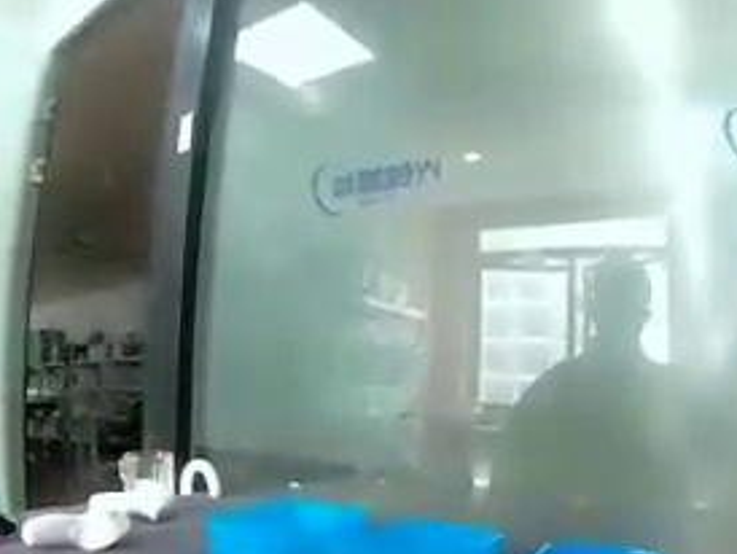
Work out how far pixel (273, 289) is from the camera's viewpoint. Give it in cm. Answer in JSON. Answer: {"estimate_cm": 99.0}
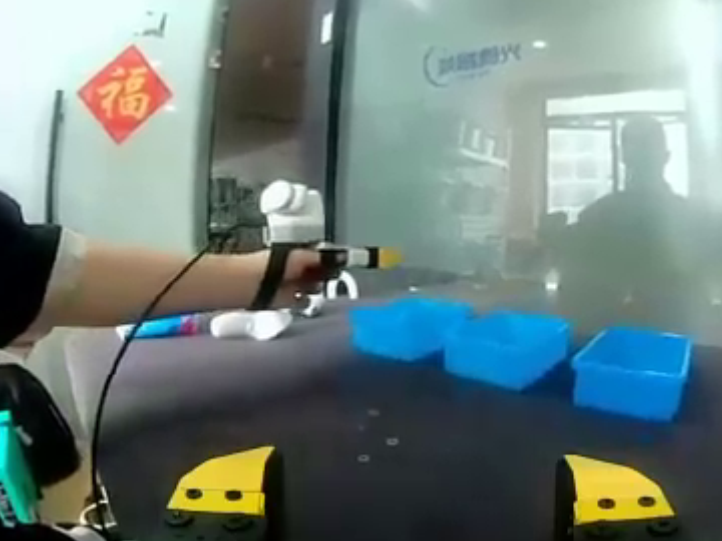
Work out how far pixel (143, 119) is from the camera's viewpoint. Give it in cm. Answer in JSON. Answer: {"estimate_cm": 159.4}
